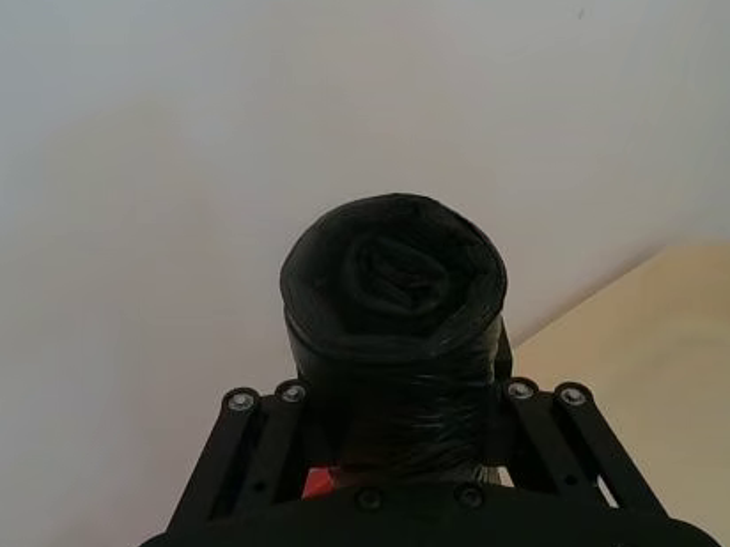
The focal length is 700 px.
Is the gap between the camera and the surface at (401, 530) smaller than 0.2 m? (Y/N)
=> Y
Estimate the distance between the camera and the surface at (84, 264). Roughly is fine.
=> Estimated at 0.27 m.
Report the depth value at the surface at (310, 216). Roughly is fine.
=> Depth: 0.33 m.
Estimate the camera's range to the surface at (417, 362). Roughly is fine.
=> 0.14 m or so.
please estimate depth for the surface at (419, 220)
Roughly is fine.
=> I'd say 0.15 m.
between the surface at (252, 301) and the surface at (80, 137) which is further from camera
=> It's the surface at (252, 301).
